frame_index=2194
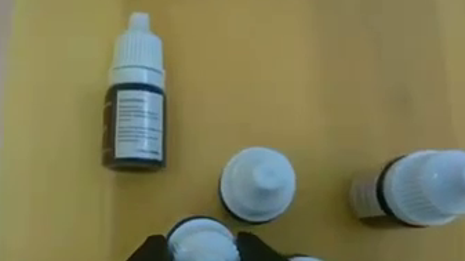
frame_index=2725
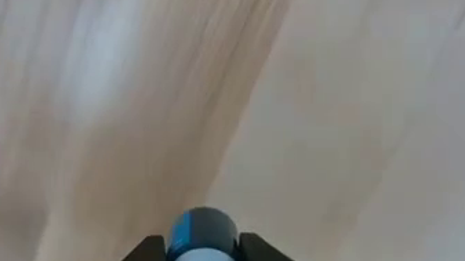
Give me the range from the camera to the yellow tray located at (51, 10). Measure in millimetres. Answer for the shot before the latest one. 151
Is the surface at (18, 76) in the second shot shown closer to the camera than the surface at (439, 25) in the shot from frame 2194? Yes.
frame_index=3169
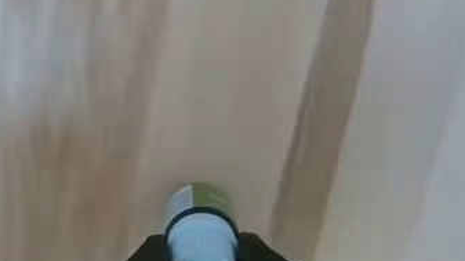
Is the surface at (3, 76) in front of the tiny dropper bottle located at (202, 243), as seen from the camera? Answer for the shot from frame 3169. No.
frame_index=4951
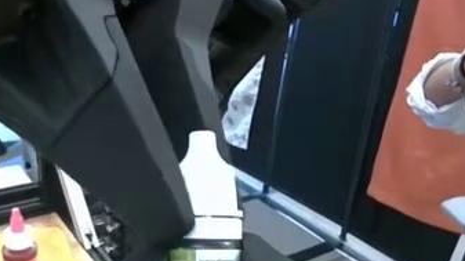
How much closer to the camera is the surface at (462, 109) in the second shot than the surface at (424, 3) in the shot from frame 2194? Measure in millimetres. 24
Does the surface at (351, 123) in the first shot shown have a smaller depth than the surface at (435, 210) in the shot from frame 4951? Yes.
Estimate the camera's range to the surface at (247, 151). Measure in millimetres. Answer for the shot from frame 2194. 118
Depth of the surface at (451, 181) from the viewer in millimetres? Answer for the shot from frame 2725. 139
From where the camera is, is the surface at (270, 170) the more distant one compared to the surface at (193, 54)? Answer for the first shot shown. No.
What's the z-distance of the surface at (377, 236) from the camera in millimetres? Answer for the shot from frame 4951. 2092
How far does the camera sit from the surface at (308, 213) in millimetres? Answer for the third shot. 138
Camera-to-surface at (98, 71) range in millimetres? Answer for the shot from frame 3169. 126
